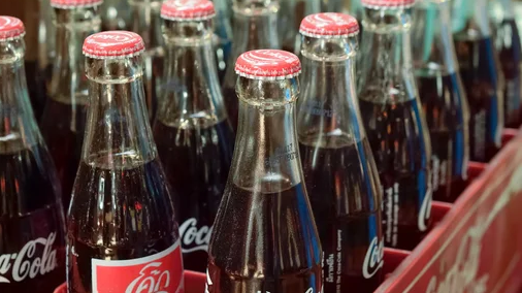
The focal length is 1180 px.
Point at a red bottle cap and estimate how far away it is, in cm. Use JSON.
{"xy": [267, 64], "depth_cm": 58.6}
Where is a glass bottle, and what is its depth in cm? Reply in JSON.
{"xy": [192, 124], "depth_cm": 70.6}
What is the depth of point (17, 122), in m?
0.675
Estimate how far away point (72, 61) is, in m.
0.728
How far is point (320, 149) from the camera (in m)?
0.667
